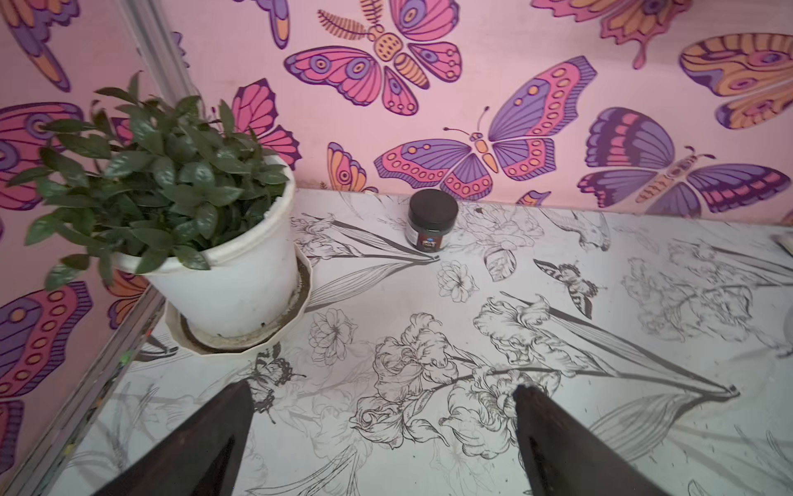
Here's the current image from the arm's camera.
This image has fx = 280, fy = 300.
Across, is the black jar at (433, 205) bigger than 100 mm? No
